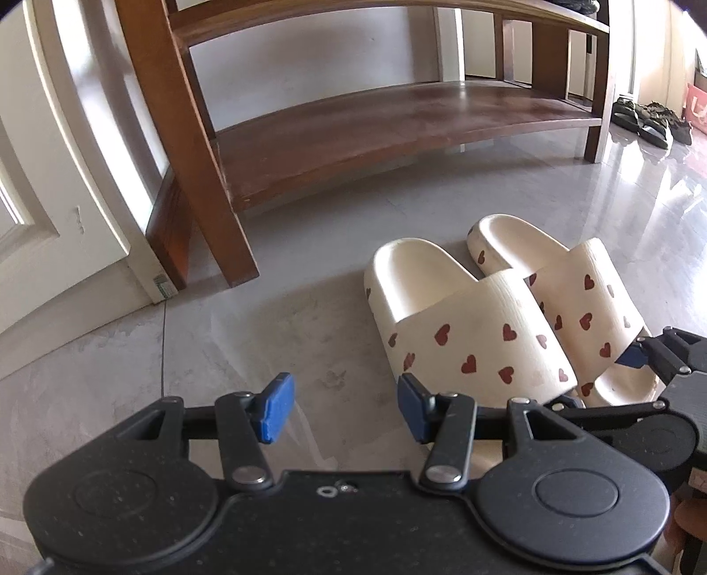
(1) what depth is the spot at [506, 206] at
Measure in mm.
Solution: 395
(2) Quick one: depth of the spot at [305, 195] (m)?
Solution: 0.456
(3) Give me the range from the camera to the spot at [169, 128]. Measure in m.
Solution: 0.210
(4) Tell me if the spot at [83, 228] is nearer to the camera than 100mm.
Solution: no
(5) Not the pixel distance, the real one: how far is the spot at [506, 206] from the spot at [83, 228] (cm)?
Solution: 50.3
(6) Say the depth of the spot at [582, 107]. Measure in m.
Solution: 0.423
